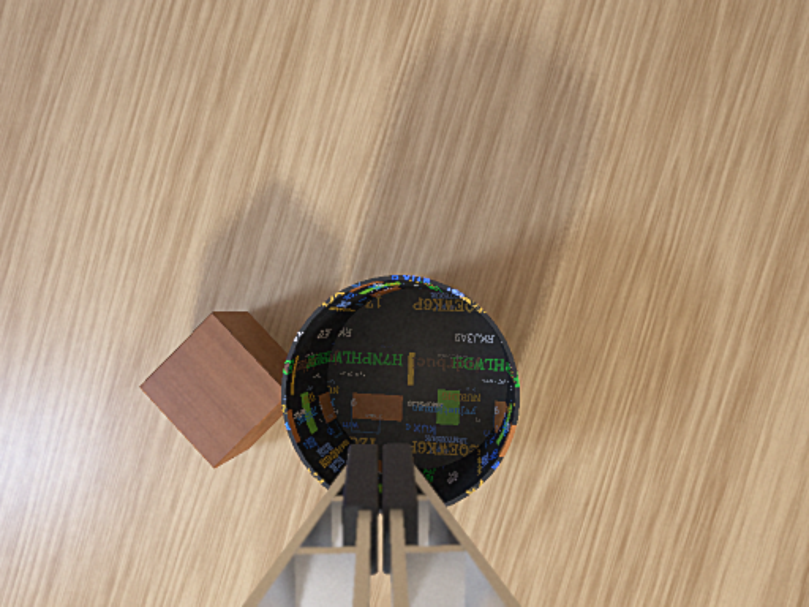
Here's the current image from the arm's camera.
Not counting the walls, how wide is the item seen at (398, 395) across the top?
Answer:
0.067 m
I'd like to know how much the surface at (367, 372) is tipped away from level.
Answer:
0°
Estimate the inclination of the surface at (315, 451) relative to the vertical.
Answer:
0°
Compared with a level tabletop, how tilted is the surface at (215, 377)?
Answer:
0°
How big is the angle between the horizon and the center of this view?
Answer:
83°
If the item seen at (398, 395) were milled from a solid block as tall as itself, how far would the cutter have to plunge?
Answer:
0.053 m
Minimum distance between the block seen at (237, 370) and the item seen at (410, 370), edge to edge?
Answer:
0.005 m
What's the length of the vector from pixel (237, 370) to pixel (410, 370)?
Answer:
0.062 m
